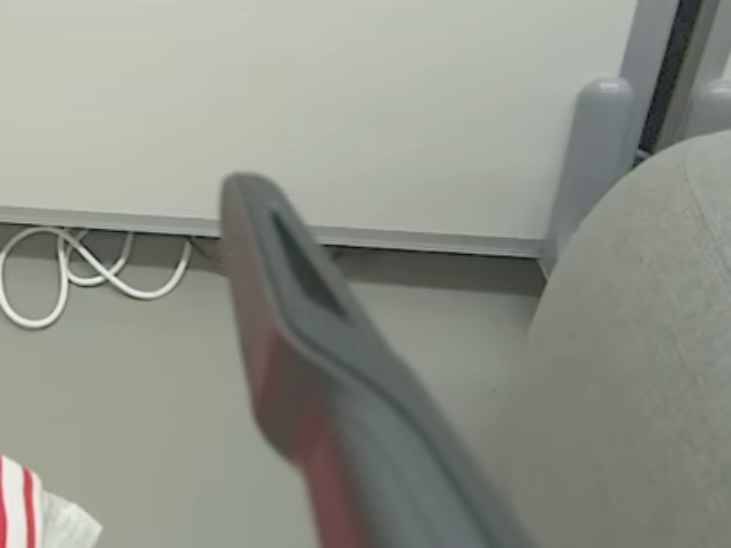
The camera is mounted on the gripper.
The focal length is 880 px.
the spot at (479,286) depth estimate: 36.8 inches
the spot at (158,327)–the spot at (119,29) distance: 11.3 inches
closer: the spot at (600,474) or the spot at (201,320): the spot at (600,474)
